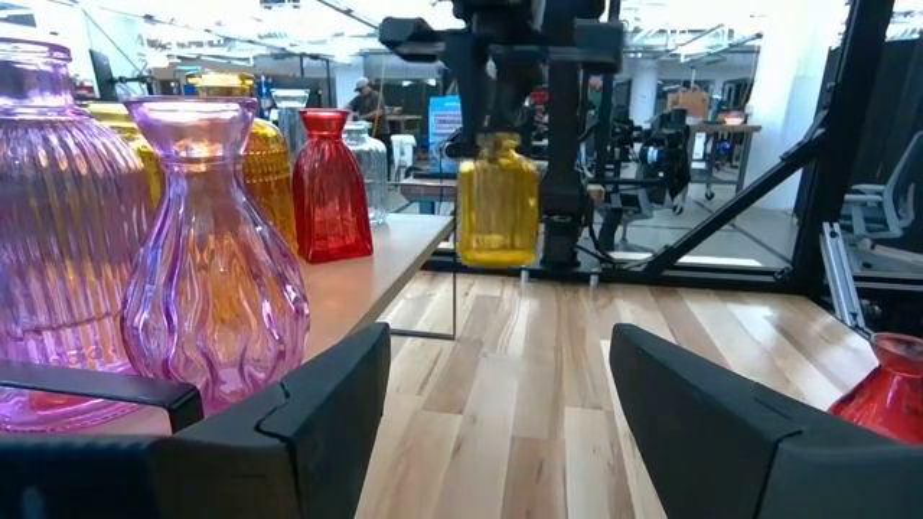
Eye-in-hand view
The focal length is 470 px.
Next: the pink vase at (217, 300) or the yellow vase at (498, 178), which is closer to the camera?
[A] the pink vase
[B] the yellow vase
[A]
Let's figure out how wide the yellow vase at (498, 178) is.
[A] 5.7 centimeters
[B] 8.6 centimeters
[A]
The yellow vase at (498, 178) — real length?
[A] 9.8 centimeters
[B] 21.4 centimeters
[A]
